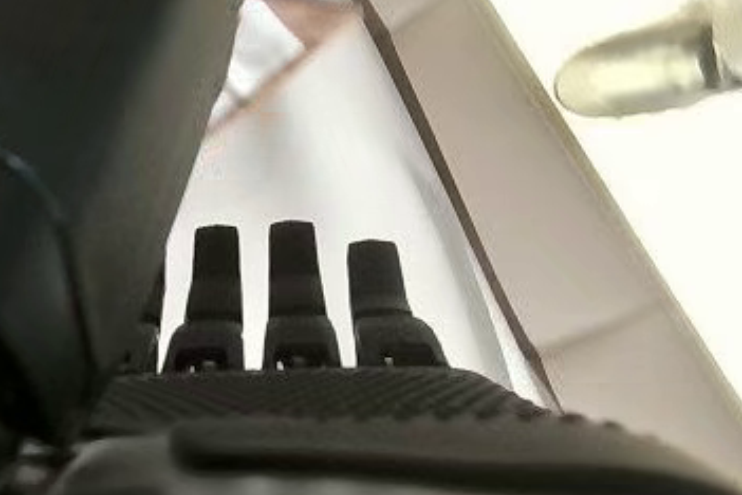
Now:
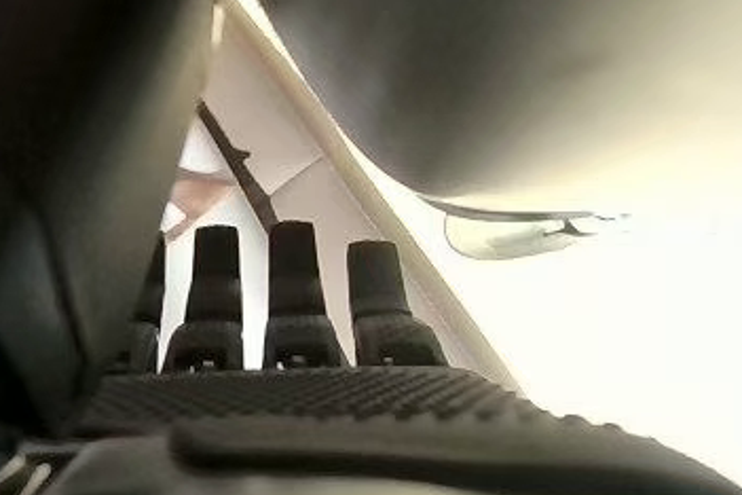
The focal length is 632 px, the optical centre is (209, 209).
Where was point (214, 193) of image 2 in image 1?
[334, 25]
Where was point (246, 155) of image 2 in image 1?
out of view
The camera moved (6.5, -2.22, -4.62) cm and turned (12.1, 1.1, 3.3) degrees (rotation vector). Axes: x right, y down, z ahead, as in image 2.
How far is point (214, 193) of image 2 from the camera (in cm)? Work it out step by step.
In image 1: (334, 25)
Lens distortion: small
Corrected for the turn = (334, 25) rotated by (-12.1, -1.1, -3.3) degrees = (310, 157)
Parallax in x = 310 - 214 = 96 px
Pixels from centre = 310 - 209 = 101 px
Depth = (focal length * move right - pixels from centre * move ahead) / parallax = (632 * 6.5 - 101 * (-4.62)) / 96 = (4108 - (-466.62)) / 96 = 4574.62 / 96 = 47.7 cm
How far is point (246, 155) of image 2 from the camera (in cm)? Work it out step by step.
In image 1: out of view, so can't triangulate
Estimated depth: about 50.5 cm
